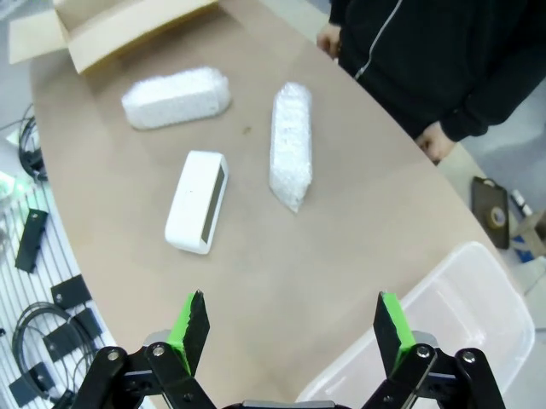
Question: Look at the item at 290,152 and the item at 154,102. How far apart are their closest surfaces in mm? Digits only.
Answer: 84

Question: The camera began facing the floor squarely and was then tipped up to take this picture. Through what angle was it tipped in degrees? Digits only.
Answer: 20

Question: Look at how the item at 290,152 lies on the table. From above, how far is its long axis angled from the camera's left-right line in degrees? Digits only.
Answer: 87

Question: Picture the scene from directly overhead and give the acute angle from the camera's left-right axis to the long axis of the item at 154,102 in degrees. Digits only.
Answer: 11

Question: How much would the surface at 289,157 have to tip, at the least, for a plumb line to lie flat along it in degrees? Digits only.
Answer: 86

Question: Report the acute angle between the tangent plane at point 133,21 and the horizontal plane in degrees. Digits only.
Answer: 0

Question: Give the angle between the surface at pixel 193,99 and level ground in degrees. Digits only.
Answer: 88

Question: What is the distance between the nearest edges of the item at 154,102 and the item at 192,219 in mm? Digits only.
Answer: 100

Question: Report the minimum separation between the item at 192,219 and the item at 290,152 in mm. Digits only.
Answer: 62

